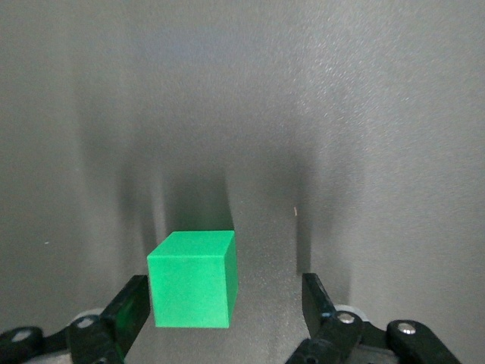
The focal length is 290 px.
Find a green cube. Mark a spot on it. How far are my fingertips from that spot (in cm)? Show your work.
Where the fingertips would meet: at (226, 296), depth ≈ 16.4 cm
Green cube: at (192, 267), depth ≈ 13.0 cm
Forward = object depth - fingertip depth = 13.0 - 16.4 = -3.4 cm
Right of the fingertips ≈ -1.3 cm
Down from the fingertips ≈ -2.6 cm
Straight-line distance = sqrt(forward^2 + right^2 + down^2) = sqrt((-3.4)^2 + (-1.3)^2 + (-2.6)^2) = 4.5 cm
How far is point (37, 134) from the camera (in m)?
0.16
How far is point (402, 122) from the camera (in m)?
0.14
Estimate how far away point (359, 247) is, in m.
0.16
